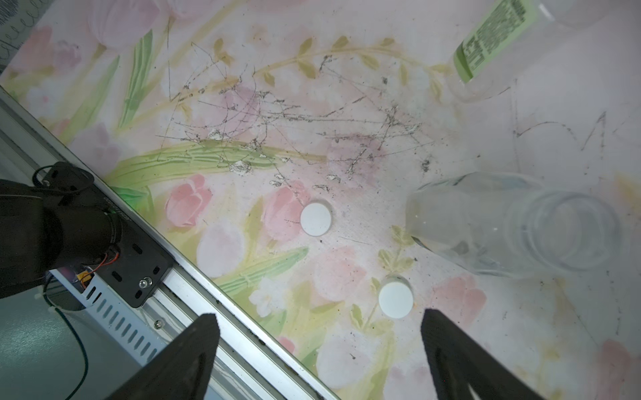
Can I get the width of the small white round plastic cap at 317,214? A rough figure will do. Answer: Roughly 38 millimeters.
